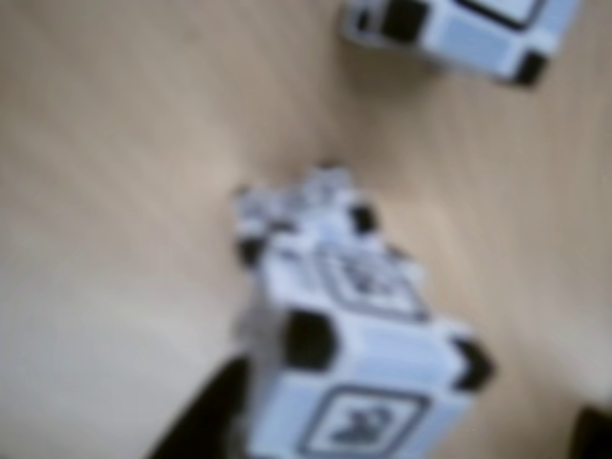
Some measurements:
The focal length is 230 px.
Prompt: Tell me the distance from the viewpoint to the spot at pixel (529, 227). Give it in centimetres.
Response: Close to 13.4 centimeters.

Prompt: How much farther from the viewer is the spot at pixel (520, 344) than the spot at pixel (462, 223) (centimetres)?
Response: 2.8 centimeters.

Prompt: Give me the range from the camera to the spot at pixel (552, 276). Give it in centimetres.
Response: Roughly 14.4 centimeters.

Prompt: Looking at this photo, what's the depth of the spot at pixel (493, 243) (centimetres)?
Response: The spot at pixel (493, 243) sits about 13.9 centimeters away.

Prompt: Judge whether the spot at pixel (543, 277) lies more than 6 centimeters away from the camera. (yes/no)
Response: yes

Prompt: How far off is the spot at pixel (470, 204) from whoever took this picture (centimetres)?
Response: I'd say 13.2 centimeters.

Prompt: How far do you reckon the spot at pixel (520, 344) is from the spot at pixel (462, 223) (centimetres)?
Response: That's roughly 10.8 centimeters.

